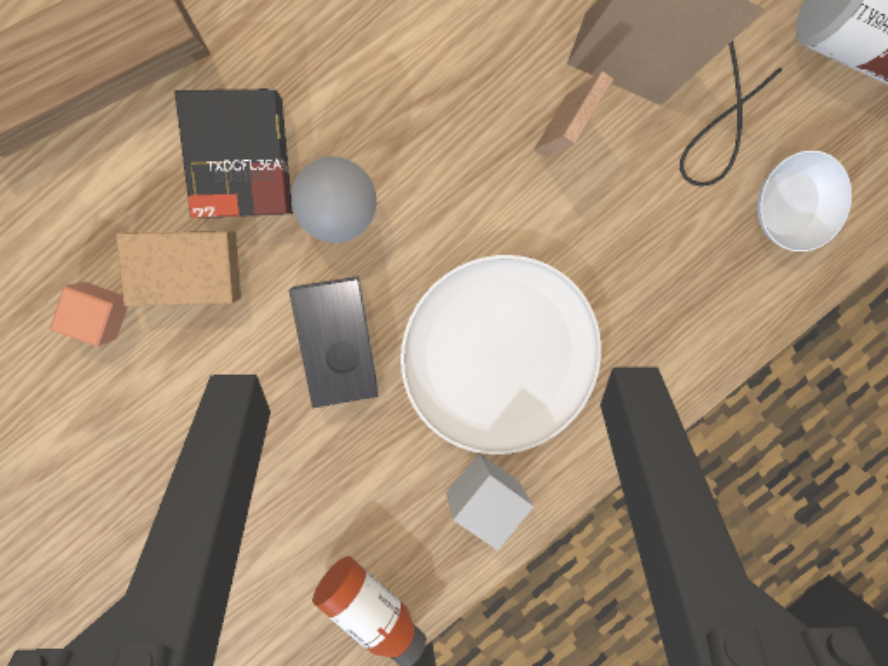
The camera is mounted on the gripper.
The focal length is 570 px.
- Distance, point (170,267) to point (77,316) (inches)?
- 2.7 inches
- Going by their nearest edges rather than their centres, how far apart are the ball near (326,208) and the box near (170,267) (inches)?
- 1.8 inches
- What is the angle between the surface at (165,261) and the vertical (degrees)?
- 90°
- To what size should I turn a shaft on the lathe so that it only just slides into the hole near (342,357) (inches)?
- 1.0 inches
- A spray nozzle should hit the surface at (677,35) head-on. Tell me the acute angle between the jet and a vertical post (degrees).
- 69°
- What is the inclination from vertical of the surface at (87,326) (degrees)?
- 90°
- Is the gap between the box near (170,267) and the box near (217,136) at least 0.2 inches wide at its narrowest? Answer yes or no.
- yes
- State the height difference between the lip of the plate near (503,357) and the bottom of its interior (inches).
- 0.4 inches
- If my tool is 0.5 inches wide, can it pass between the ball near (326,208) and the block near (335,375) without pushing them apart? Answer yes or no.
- yes
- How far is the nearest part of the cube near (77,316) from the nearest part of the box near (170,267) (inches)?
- 0.2 inches
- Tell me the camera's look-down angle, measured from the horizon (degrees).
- 77°
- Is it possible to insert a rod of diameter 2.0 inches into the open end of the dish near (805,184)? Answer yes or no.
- yes
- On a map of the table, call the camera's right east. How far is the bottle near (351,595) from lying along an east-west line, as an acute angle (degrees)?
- 48°
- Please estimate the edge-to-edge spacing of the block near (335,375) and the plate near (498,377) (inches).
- 0.8 inches
